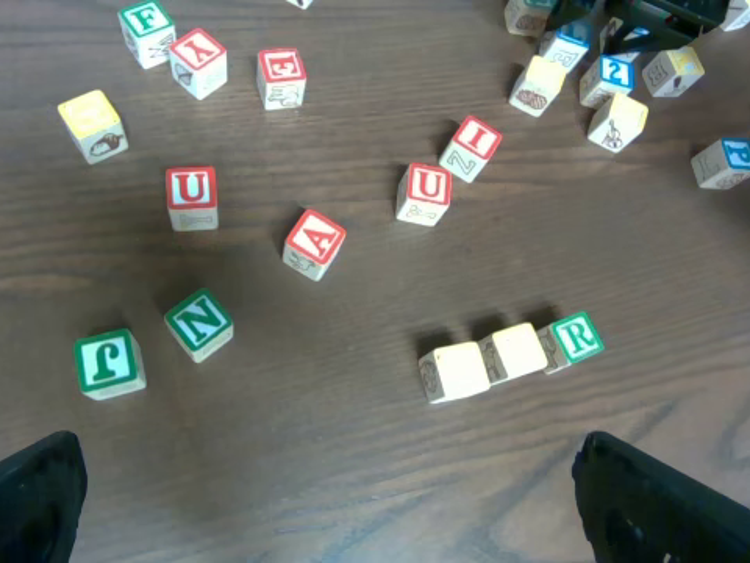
1. Distance the end effector must still advance to come level with the yellow-topped block @ (x=88, y=111) in millimetres? Roughly is fine.
around 268 mm
2. Left of the end effector or right of it, where's the yellow-topped block @ (x=88, y=111)?
left
3. gripper pushed 420 mm where it points... still short of the green block @ (x=202, y=327)? (Y/N)
N
4. How far do I shift left or right to line up with the green block @ (x=202, y=327) in millimetres? Roughly is fine.
69 mm to the left
5. To aim straight at the yellow-topped block @ (x=88, y=111), how far up or down in the gripper's frame should the gripper travel in millimetres? Roughly is fine.
28 mm up
